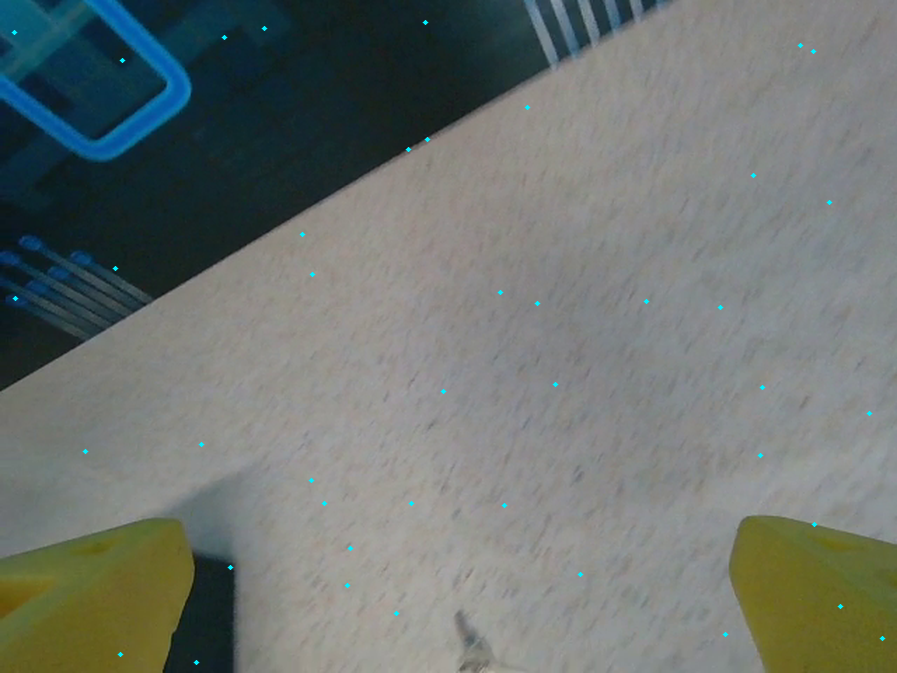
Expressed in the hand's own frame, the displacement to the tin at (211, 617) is 16.0 cm to the left, 24.8 cm down and 17.1 cm forward.
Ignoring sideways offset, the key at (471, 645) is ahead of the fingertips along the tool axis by 11.1 cm.
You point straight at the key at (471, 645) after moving 0.9 cm to the right and 18.7 cm down.
